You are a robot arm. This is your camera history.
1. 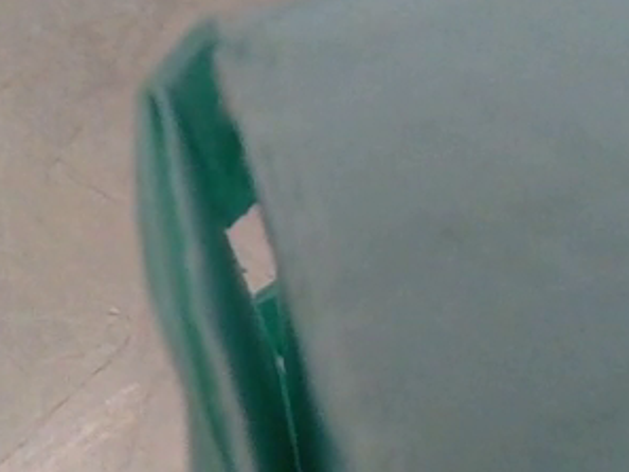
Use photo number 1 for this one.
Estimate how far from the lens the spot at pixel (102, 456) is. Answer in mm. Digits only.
251

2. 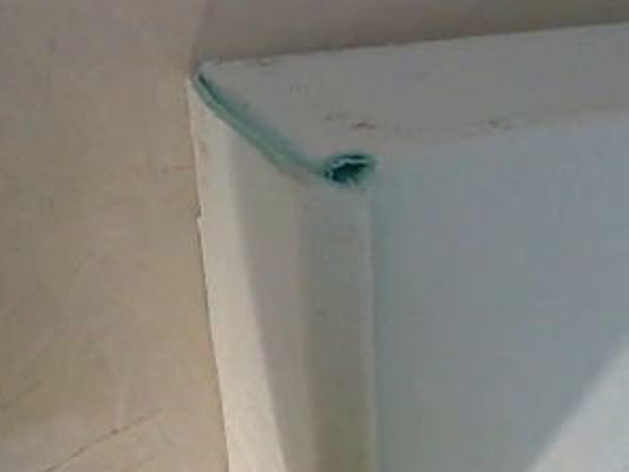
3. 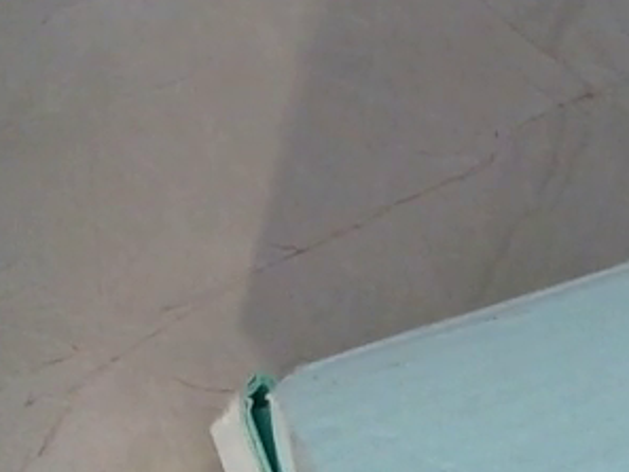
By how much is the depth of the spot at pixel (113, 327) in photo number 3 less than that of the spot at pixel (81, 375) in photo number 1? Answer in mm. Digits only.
36

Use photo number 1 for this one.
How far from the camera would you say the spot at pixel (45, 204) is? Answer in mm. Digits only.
232

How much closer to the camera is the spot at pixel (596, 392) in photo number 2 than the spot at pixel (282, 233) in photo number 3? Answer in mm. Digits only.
118

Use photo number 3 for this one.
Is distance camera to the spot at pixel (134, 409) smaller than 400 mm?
yes

